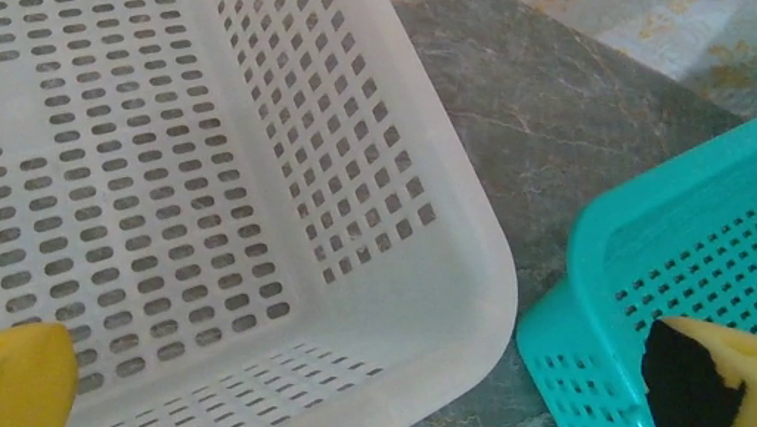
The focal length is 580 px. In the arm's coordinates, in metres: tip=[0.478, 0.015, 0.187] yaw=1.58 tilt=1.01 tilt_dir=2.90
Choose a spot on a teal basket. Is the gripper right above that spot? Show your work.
Teal basket: at (709, 251)
Where the gripper would land: (236, 403)
Error right in the image ≈ 0.288 m
Error up in the image ≈ 0.092 m
Image right, in the arm's axes = (cos(yaw), sin(yaw)) = (cos(1.58), sin(1.58)) = (-0.009, 1.000)
Image up, in the arm's axes = (-sin(yaw), cos(yaw)) = (-1.000, -0.009)
Move = error right * image right + error up * image up = 0.288 * (-0.009, 1.000) + 0.092 * (-1.000, -0.009) = (-0.095, 0.287) m
New position = tip + move = (0.478, 0.015) + (-0.095, 0.287) = (0.383, 0.302) m
Distance to move = sqrt((-0.095)^2 + 0.287^2) = 0.302 m
Lined up (within 0.02 m)? 0.302 >= 0.02, so no
